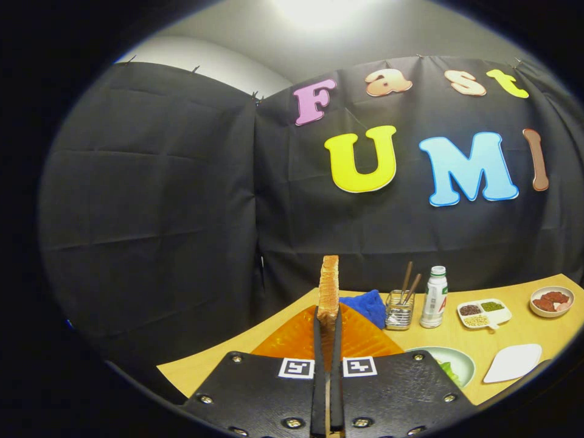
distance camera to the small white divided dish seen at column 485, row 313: 284 mm
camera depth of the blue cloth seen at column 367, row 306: 475 mm
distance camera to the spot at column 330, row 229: 811 mm
